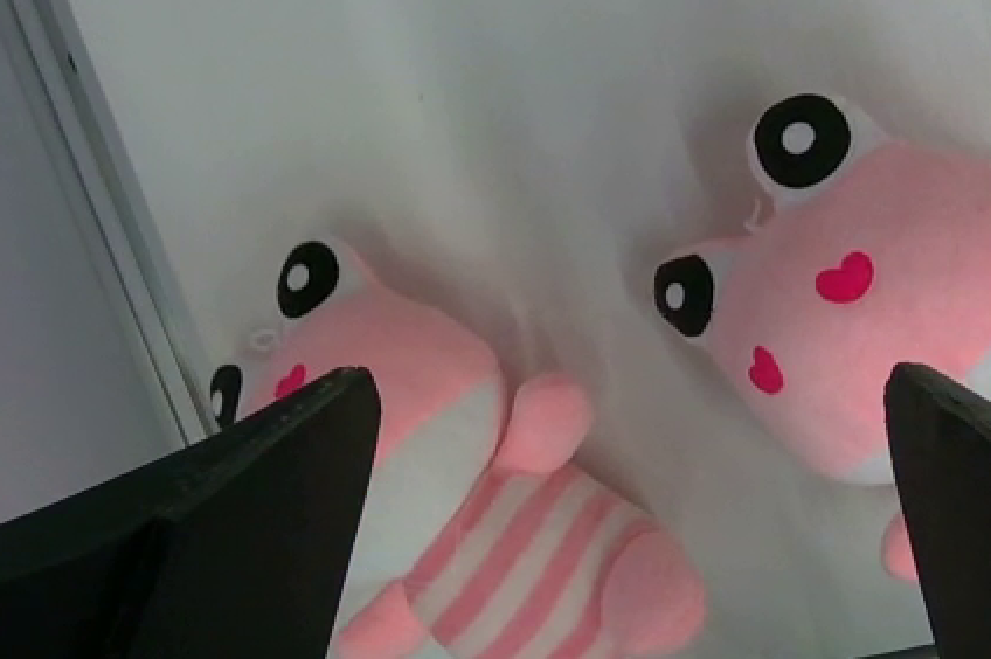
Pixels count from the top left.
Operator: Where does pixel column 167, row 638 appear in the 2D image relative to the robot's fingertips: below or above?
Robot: below
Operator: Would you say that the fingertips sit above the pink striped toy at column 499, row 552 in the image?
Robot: yes
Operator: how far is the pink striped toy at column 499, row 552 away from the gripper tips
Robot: 18.2 centimetres
